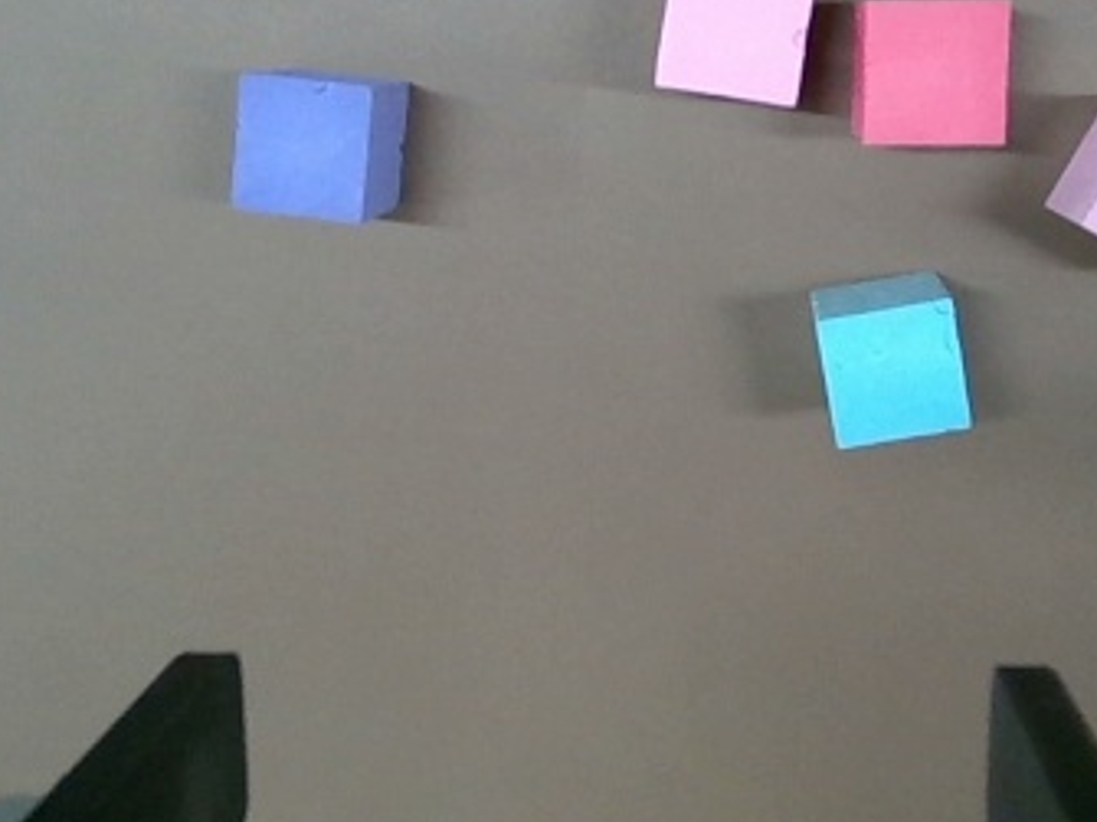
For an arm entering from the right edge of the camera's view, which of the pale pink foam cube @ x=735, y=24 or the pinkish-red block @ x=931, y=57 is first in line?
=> the pinkish-red block
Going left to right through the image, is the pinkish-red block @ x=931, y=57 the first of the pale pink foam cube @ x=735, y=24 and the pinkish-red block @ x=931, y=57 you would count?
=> no
